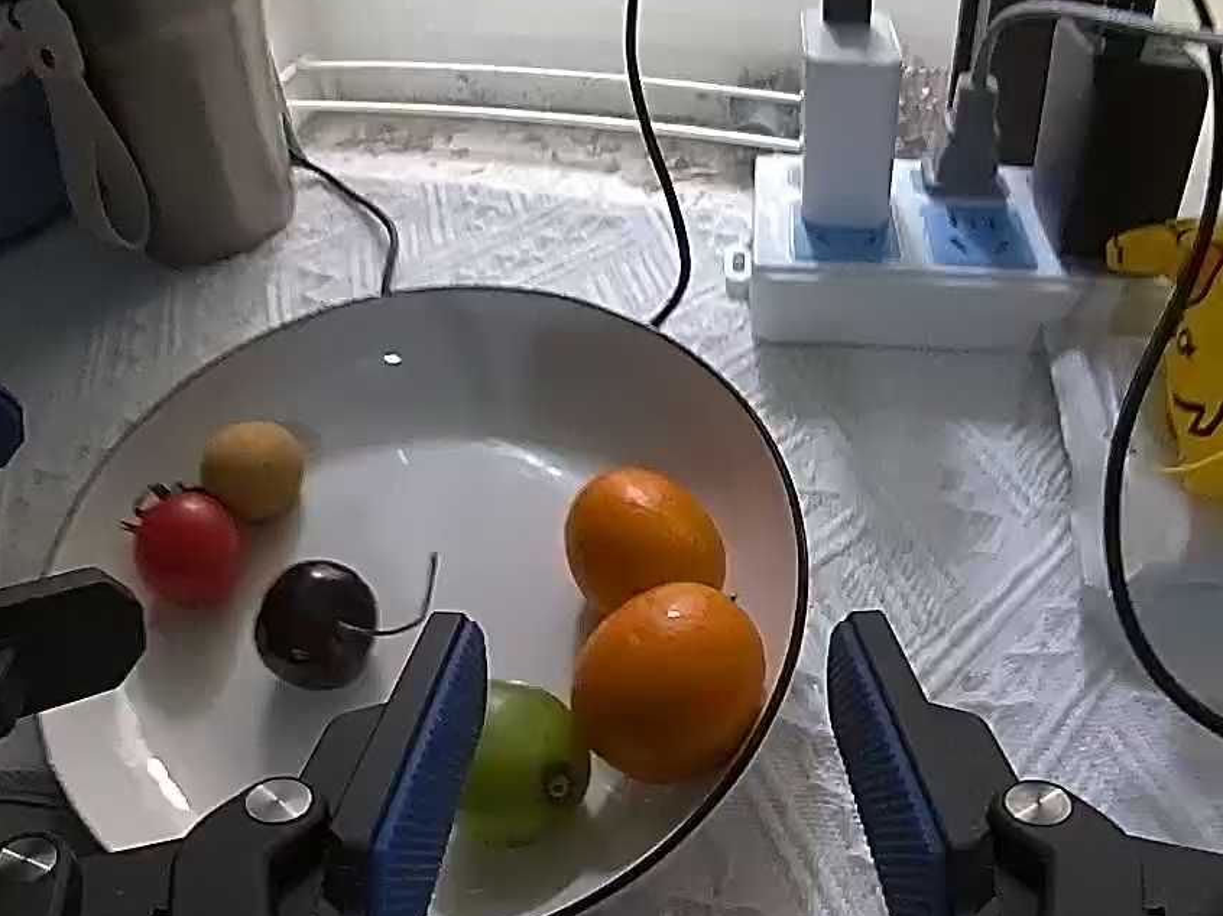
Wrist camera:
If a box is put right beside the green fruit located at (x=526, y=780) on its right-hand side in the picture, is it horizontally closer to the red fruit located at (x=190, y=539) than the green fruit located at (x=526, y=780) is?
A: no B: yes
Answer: A
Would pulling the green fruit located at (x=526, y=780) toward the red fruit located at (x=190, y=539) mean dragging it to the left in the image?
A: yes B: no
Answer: A
